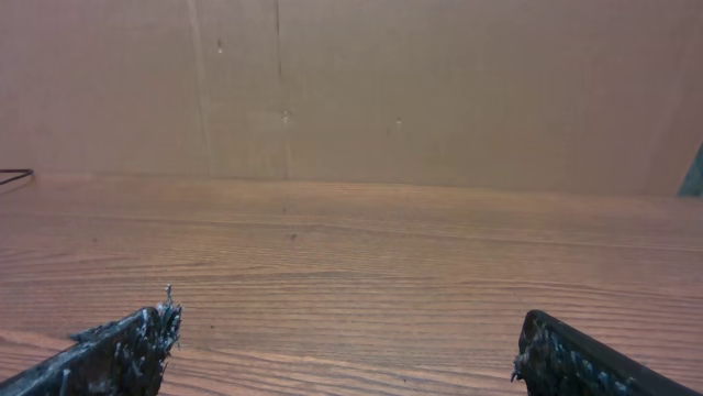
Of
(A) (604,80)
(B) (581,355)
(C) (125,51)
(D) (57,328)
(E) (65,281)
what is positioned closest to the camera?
(B) (581,355)

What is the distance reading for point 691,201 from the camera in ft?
1.84

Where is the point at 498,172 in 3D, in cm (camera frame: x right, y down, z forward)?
(25.3, -4.1, 60.2)

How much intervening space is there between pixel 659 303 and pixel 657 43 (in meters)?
0.38

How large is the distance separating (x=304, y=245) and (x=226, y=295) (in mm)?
118

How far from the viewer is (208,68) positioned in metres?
0.59

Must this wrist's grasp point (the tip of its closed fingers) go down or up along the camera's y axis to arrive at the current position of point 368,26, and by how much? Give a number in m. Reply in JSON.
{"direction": "up", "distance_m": 0.289}

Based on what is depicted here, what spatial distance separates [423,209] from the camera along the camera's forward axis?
0.54 metres

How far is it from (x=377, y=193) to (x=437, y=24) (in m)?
0.27

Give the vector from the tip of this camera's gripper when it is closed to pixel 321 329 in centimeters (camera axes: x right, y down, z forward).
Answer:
(-2.5, 8.9, 23.6)

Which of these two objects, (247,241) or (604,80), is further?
(604,80)

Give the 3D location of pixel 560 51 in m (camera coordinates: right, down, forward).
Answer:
(0.312, -0.213, 0.519)

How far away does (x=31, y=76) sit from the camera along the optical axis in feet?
2.05

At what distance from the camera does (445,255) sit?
435 mm

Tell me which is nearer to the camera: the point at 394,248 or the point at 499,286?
the point at 499,286

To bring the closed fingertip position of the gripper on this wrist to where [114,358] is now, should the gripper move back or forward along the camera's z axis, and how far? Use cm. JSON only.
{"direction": "back", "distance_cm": 2.3}

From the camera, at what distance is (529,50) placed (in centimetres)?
52.3

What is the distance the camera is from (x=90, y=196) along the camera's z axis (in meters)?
0.59

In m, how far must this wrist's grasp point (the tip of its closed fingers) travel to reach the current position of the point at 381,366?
0.23

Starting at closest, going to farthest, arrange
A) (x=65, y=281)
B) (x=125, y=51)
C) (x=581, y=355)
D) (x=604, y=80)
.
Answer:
1. (x=581, y=355)
2. (x=65, y=281)
3. (x=604, y=80)
4. (x=125, y=51)

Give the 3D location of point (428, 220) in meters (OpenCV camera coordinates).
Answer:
(0.115, 0.035, 0.511)

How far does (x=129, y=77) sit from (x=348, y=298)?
54.2cm

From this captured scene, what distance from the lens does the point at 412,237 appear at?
0.47 metres

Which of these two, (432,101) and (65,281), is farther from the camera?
(432,101)

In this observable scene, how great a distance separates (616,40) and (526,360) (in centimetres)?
59.5

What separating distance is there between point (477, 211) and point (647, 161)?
30.1 cm

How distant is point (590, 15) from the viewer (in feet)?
1.63
